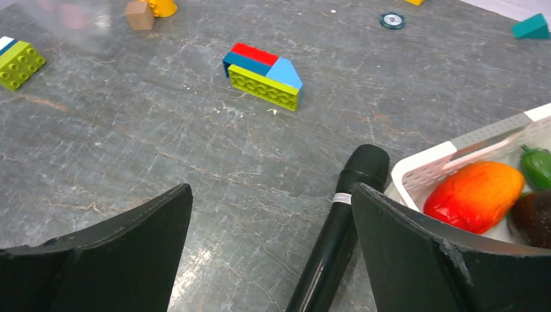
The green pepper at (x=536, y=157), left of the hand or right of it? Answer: Right, no doubt.
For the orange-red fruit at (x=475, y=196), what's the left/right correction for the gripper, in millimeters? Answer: It's 176 mm right.
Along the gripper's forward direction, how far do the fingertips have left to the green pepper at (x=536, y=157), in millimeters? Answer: That'd be 96 mm.
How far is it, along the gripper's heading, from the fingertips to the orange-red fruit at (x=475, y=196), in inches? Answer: 1.8 in along the approach axis.
